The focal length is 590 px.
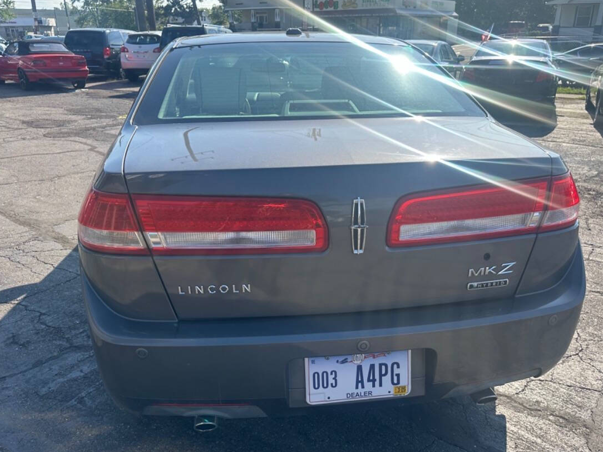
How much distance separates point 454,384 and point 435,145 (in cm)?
89

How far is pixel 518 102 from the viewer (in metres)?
12.0

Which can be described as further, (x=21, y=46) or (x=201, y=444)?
(x=21, y=46)

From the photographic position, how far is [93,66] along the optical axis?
1966 cm

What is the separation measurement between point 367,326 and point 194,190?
0.75 m

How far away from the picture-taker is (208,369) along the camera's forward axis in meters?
1.99

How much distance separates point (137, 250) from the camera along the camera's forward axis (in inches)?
78.6

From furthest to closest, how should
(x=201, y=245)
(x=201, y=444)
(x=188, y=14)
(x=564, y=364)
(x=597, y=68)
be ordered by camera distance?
(x=188, y=14) > (x=597, y=68) > (x=564, y=364) > (x=201, y=444) > (x=201, y=245)

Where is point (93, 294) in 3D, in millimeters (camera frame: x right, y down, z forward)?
(-761, 251, 2159)

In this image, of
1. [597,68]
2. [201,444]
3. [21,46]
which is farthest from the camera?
[21,46]

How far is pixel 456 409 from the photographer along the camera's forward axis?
280cm

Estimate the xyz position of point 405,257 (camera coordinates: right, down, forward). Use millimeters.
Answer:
(356, 107, 2011)

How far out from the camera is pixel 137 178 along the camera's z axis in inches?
78.4

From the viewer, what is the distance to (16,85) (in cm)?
1842

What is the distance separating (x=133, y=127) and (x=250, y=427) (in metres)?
1.45

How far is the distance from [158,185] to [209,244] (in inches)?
10.2

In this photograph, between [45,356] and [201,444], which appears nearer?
[201,444]

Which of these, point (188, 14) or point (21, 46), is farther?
point (188, 14)

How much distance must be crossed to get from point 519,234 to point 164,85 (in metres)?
1.84

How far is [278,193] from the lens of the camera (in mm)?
1942

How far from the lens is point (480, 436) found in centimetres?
259

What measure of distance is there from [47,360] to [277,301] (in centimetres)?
182

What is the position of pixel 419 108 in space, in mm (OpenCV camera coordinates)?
(582, -580, 2898)
